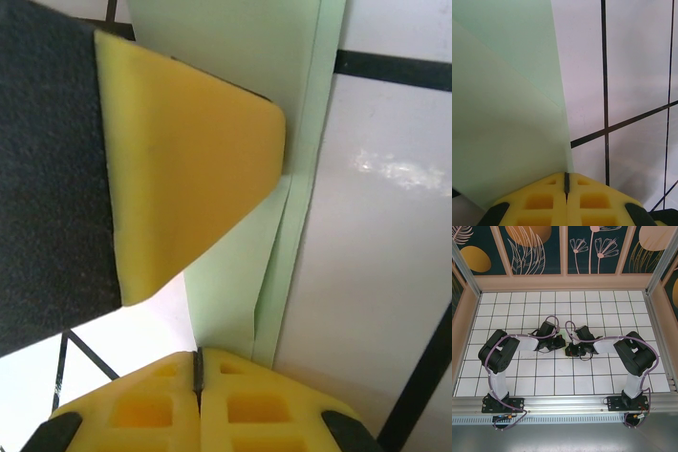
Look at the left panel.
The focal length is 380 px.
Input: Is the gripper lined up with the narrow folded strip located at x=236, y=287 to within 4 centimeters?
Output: yes
